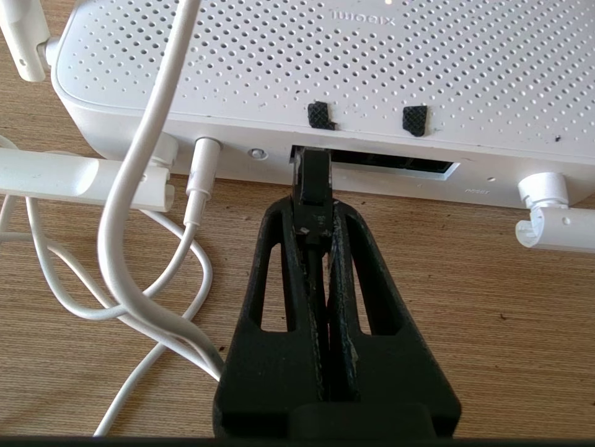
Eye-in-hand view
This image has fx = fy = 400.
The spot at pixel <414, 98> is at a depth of 13.0 centimetres.
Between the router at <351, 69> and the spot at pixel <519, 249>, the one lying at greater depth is the spot at pixel <519, 249>.
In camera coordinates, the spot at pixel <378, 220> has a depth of 15.5 centimetres.
